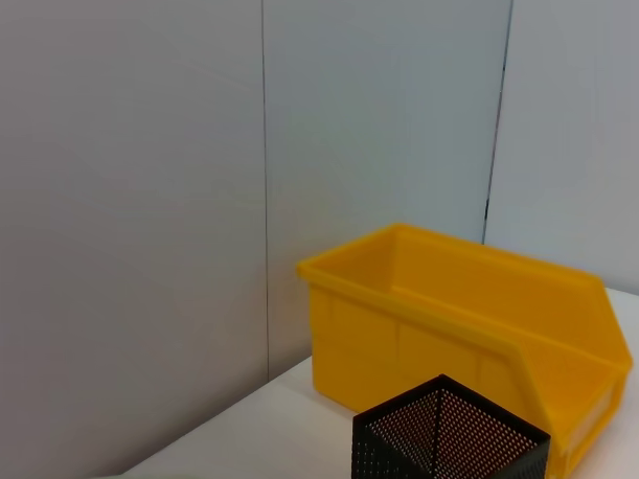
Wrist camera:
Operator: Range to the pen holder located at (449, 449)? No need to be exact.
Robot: The camera is 38 centimetres from the pen holder located at (449, 449).
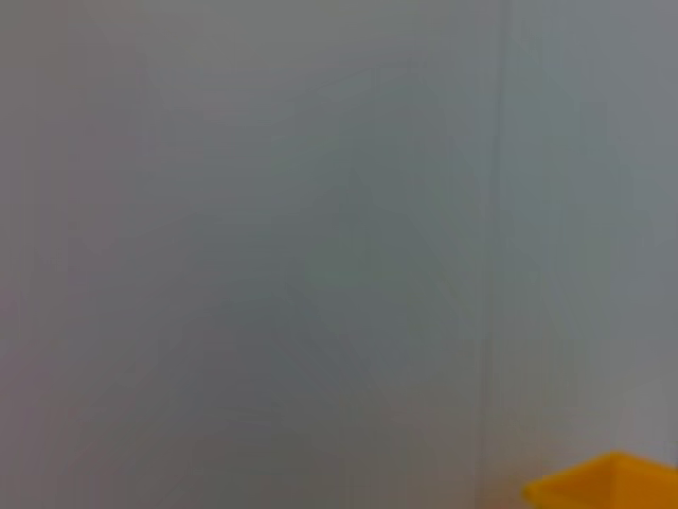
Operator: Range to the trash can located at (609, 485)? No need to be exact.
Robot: The camera is 54 centimetres from the trash can located at (609, 485).
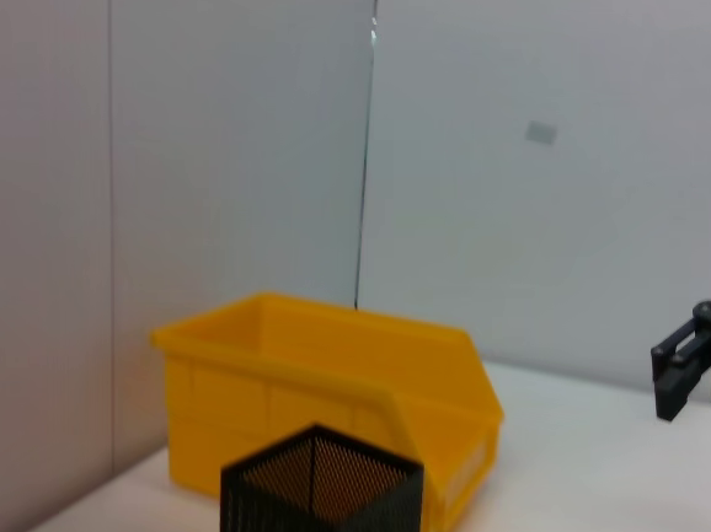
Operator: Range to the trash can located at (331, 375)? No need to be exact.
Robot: The camera is 47 centimetres from the trash can located at (331, 375).
